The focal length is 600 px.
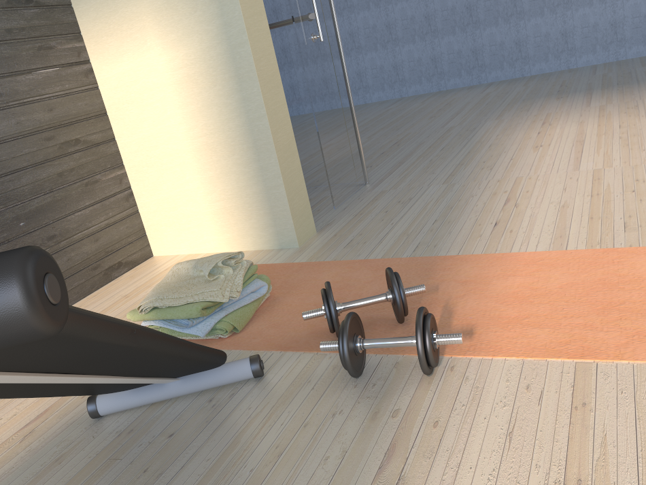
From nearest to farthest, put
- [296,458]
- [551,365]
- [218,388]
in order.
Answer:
[296,458] < [551,365] < [218,388]

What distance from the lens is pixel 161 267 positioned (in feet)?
9.74

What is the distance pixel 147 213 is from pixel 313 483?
213 cm

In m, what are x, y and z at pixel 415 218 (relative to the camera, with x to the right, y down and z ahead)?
(0.44, -0.11, 2.83)

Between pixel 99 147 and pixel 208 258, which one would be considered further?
pixel 99 147

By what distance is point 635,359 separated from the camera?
143 centimetres

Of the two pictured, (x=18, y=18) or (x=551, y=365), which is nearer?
(x=551, y=365)

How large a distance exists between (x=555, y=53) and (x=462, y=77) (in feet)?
3.53

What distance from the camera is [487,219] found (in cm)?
260

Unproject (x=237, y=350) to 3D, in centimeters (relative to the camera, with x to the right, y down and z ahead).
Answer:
(-27, 35, 193)

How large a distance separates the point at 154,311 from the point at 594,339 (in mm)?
1379

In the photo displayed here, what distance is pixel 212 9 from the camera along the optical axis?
99.4 inches

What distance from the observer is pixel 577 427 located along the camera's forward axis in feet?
4.12

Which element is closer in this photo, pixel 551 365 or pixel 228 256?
pixel 551 365

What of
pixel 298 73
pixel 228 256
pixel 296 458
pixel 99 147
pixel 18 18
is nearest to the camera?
pixel 296 458

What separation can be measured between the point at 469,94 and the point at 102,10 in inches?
185

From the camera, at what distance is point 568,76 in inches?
246

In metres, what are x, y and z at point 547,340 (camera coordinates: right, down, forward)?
(0.59, 0.26, 1.59)

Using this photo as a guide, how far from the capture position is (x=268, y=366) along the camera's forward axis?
1.79 m

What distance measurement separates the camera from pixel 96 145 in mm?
2897

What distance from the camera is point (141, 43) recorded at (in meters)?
2.73

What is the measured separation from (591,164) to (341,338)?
2.07 meters

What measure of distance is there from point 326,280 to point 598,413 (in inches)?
48.0
